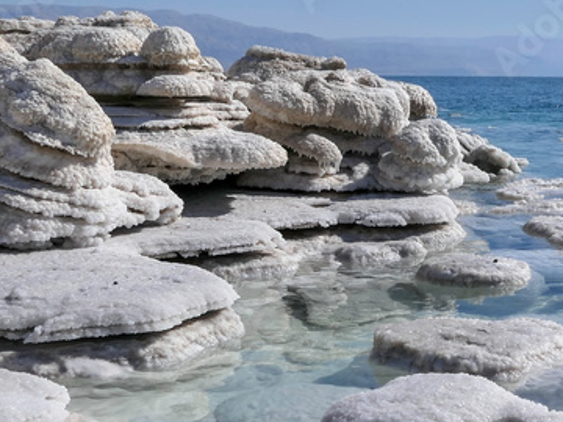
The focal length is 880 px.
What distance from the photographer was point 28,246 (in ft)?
26.4

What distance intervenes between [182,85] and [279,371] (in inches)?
217

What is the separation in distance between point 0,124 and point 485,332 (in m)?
4.63

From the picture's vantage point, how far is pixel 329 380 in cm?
610

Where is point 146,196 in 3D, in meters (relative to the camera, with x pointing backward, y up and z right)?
(-9.03, 0.14, -1.25)

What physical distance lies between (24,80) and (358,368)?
13.2ft

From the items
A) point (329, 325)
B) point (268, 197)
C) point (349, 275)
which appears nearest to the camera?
point (329, 325)

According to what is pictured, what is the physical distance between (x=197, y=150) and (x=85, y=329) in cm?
470

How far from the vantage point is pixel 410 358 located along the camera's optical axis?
6.21 metres

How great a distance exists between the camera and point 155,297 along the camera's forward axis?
257 inches

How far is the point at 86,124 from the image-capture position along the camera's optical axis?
8225 mm

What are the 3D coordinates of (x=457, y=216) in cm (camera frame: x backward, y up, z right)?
(-1183, -7, 239)

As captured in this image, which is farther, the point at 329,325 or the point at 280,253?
the point at 280,253

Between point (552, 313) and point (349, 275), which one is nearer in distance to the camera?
point (552, 313)

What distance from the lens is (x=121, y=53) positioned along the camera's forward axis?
36.7 feet

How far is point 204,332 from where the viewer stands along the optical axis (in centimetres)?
684

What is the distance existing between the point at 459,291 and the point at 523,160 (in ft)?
43.3

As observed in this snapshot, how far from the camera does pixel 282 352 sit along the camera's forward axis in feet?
22.2

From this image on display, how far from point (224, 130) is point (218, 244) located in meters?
2.80

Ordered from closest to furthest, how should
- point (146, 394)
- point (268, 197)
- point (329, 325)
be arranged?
point (146, 394)
point (329, 325)
point (268, 197)

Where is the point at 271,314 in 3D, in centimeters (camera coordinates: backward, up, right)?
(-774, -90, -6)

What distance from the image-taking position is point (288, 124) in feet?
39.4

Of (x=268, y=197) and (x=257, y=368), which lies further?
(x=268, y=197)
